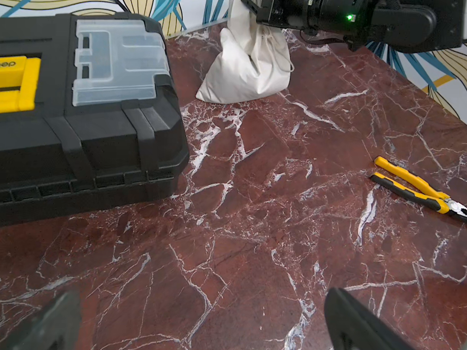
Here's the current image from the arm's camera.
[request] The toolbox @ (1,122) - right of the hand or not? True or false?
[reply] False
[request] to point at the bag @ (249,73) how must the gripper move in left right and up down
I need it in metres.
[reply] 0.084 m to the right and 0.003 m up
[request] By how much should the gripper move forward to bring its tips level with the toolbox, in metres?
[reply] 0.158 m
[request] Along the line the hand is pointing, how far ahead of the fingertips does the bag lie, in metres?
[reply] 0.399 m
